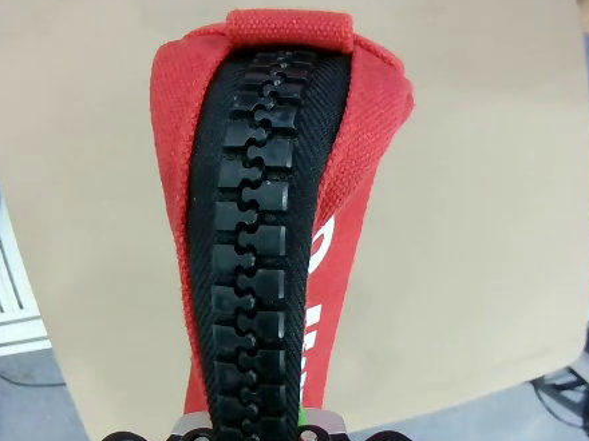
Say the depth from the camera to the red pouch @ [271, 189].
79 millimeters.
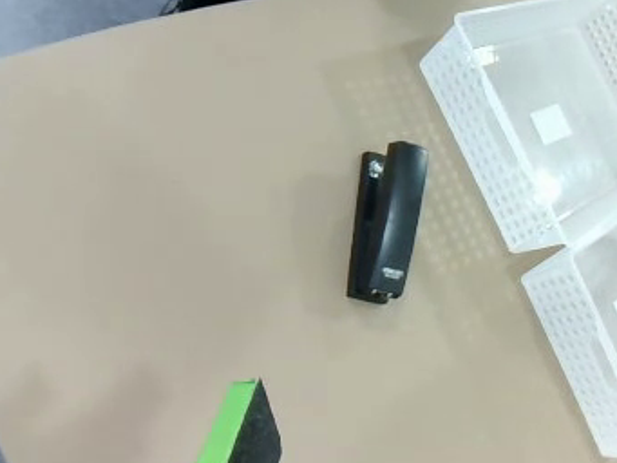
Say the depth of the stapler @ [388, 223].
458 millimeters.
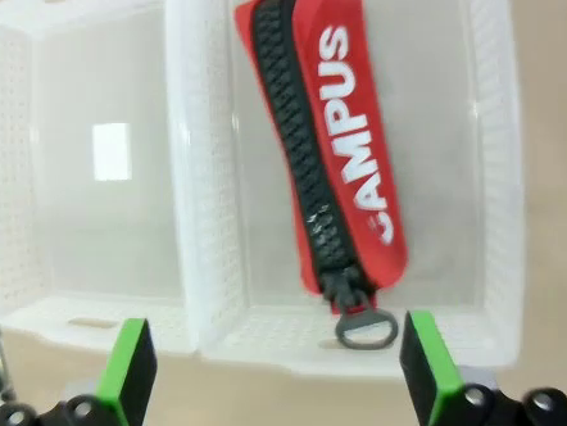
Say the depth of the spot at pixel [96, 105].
388 millimeters.
